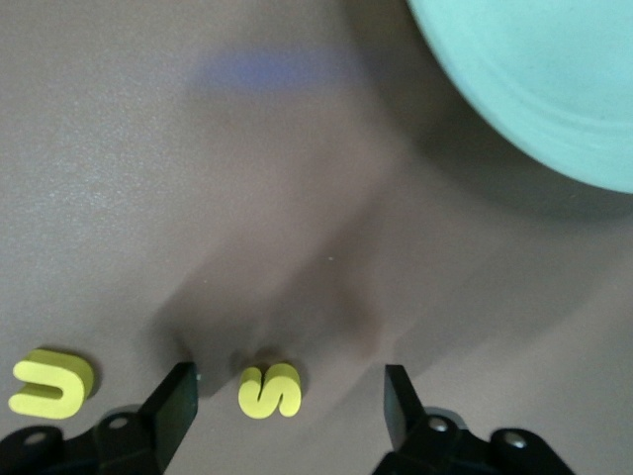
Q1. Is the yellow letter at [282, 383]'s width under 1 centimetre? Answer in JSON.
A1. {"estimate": false}

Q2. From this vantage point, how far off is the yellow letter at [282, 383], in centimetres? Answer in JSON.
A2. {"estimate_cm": 14.8}

